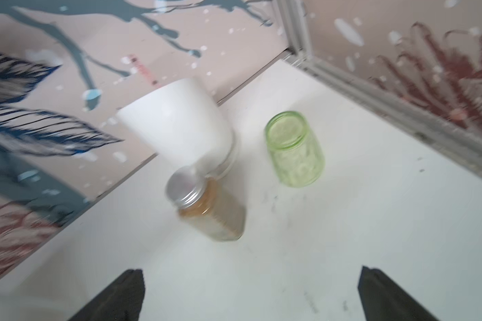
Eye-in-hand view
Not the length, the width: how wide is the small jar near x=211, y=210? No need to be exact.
That'd be about 5cm.
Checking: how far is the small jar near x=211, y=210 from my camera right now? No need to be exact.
That's 25cm.
